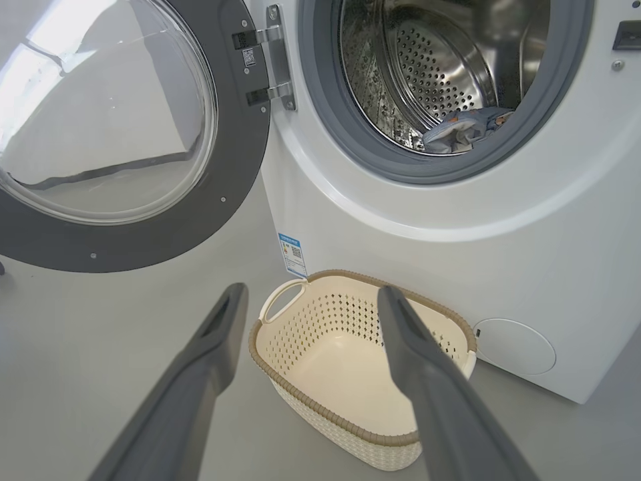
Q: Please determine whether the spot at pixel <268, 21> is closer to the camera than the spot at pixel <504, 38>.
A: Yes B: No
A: A
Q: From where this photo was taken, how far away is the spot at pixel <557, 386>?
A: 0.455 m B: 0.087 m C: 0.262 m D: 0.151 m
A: A
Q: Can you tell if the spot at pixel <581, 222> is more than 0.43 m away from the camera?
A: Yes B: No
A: B
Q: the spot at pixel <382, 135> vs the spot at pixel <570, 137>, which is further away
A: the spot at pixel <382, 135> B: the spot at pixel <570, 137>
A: A
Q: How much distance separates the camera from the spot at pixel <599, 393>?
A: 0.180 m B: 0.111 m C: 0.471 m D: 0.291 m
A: C
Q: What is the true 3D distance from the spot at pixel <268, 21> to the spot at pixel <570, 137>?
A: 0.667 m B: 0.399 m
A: B
